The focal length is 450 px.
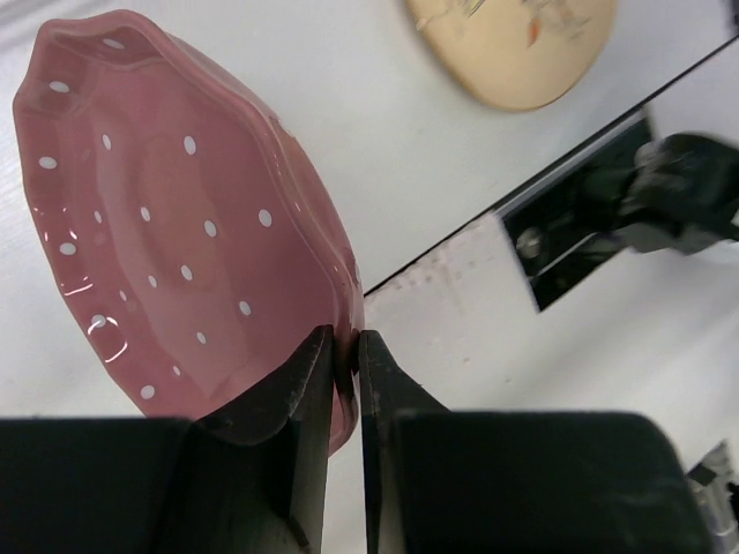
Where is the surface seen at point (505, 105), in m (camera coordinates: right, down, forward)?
(0.120, -0.153, 0.383)

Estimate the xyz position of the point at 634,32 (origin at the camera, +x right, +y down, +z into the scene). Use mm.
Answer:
(261, -243, 431)

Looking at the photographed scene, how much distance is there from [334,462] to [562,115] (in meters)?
0.392

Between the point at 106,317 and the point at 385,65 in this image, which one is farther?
the point at 385,65

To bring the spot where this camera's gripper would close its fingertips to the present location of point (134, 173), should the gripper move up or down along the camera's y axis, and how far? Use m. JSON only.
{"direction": "up", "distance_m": 0.061}

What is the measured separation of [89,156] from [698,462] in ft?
2.624

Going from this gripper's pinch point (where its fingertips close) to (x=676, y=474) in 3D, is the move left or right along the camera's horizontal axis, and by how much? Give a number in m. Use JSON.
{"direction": "right", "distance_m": 0.027}

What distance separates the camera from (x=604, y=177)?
1.367 feet

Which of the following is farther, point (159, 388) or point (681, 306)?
point (681, 306)

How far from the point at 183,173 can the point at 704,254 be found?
374 mm

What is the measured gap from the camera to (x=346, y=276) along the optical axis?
0.130 metres

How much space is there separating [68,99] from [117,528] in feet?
0.628

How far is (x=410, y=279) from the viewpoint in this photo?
40.8 cm

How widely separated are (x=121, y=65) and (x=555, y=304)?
0.439 meters

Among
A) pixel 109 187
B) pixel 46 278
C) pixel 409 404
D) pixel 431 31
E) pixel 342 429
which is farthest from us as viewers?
pixel 431 31

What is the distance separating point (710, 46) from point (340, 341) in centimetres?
56.5

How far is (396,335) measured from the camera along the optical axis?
41.6 cm

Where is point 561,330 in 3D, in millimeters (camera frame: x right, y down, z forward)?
(213, 50, 485)

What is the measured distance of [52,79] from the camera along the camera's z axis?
0.165 m

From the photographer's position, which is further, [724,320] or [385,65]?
[724,320]

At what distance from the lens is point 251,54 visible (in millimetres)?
321

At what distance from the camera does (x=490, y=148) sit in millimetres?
406

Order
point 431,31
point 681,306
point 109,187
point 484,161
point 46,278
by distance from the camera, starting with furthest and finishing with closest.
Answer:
point 681,306, point 484,161, point 431,31, point 46,278, point 109,187

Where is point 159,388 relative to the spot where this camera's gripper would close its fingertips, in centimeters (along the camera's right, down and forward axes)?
(-8.4, 2.9, 4.8)

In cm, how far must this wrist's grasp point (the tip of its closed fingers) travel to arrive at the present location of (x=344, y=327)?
1.8

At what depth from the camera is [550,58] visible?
393 millimetres

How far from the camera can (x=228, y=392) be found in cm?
18.4
